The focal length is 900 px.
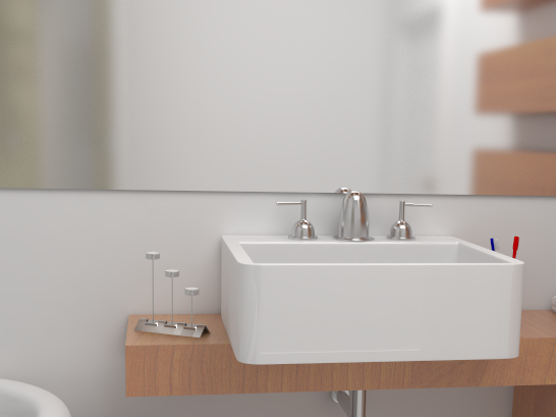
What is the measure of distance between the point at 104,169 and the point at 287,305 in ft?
2.37

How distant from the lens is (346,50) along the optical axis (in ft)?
8.03

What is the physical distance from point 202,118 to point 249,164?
173 mm

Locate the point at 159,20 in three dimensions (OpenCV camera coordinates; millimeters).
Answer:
(-301, -477, 2377)

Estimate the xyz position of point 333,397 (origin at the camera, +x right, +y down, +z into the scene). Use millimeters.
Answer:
(156, 532, 2520)

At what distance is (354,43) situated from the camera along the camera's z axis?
8.03 ft

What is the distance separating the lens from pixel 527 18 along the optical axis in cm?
251

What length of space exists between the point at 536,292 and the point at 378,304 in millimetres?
827

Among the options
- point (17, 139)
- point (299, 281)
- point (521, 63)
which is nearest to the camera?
point (299, 281)

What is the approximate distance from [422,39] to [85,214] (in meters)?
1.02

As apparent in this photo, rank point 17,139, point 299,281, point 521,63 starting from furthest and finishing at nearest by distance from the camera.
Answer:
point 521,63, point 17,139, point 299,281

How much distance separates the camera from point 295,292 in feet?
6.34

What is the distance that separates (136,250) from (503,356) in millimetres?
1004

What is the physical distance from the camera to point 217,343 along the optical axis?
2.12 metres

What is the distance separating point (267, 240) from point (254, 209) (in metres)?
0.13

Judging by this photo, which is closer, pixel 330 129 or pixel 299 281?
pixel 299 281

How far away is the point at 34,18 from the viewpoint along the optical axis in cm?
234

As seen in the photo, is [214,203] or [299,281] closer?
[299,281]

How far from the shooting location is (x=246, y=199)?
8.05 ft

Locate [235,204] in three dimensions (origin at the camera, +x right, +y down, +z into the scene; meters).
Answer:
(-0.11, -0.01, 2.45)

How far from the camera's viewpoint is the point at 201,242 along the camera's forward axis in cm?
245

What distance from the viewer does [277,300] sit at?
6.33ft

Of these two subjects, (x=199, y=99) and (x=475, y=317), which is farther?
(x=199, y=99)
